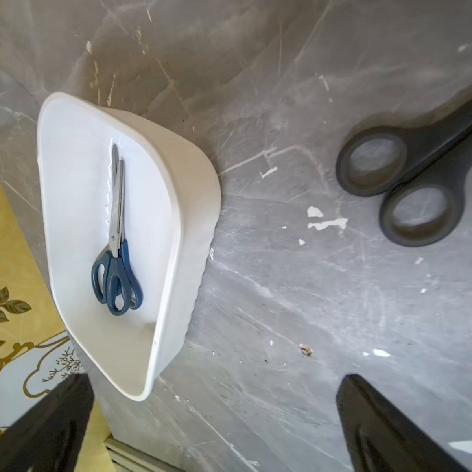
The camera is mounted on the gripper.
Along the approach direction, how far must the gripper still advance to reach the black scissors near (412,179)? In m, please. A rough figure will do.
Around 0.07 m to go.
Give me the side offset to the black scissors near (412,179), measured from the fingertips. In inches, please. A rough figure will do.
Probably 4 in to the right.
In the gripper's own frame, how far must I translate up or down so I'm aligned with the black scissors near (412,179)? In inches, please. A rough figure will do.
It's 2 in up.
